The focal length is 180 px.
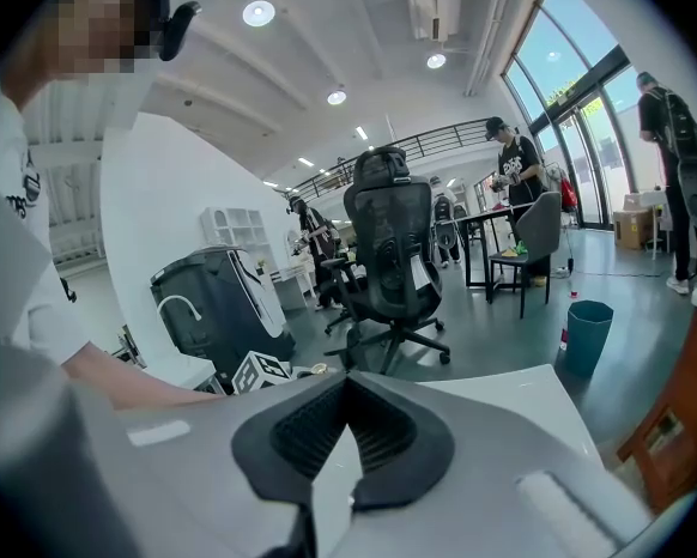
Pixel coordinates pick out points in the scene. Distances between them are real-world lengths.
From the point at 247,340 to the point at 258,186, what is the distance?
10.202 ft

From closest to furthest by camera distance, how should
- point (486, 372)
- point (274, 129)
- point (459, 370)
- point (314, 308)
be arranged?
point (486, 372)
point (459, 370)
point (314, 308)
point (274, 129)

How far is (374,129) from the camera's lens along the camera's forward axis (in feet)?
15.597

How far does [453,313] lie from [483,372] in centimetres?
71.3

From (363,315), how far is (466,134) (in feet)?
19.442

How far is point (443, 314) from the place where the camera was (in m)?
1.387

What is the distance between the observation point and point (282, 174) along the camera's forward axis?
17.811 ft

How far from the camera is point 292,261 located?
348.2 cm

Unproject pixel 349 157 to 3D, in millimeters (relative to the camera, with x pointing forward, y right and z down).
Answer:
(5163, 12, -3890)

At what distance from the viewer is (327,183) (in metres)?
5.340

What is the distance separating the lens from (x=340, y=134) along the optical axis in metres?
4.813

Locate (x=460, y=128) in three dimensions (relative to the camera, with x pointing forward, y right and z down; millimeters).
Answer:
(3801, 3183, -4330)

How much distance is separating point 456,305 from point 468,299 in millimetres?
152

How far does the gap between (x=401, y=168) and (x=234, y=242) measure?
7.504 ft

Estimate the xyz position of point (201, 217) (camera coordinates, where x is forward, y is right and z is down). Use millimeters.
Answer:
(1917, -1908, -811)

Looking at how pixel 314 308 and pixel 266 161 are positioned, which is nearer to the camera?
pixel 314 308

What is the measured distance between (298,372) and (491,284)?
161.1cm

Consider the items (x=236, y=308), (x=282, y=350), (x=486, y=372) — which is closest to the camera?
(x=486, y=372)

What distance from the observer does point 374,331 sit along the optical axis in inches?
58.64

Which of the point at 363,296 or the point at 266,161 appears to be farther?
the point at 266,161

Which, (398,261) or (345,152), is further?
(345,152)

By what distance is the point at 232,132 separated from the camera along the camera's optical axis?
402.8 cm

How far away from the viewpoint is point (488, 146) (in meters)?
3.609
